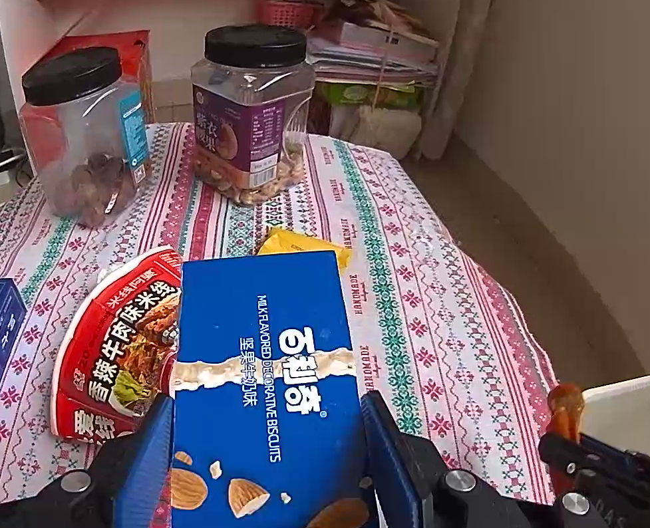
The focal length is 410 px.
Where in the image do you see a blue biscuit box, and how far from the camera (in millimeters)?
(271, 379), 114 millimeters

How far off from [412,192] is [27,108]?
41.9cm

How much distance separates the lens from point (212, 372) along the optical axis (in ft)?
0.374

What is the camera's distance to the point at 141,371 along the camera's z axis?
0.673ft

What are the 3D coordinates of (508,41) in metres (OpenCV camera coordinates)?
(0.465, -0.547, 0.827)

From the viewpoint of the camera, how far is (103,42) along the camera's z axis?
31.86 inches

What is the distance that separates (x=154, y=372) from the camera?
20.2 cm

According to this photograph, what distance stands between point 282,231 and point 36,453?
10.75 inches

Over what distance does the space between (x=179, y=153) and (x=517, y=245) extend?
2.558 ft

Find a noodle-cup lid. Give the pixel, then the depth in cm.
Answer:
(118, 346), 20.9 cm

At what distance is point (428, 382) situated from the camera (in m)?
0.292

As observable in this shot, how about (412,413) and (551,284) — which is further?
(551,284)

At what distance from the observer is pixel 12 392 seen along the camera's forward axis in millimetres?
222

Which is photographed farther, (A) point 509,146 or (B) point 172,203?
(A) point 509,146

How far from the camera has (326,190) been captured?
0.445m

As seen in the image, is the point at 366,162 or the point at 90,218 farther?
the point at 366,162

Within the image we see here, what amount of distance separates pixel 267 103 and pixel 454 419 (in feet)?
0.974

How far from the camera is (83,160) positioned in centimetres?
31.6

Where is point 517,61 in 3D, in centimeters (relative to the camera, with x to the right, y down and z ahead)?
(47.3, -48.8, 82.0)
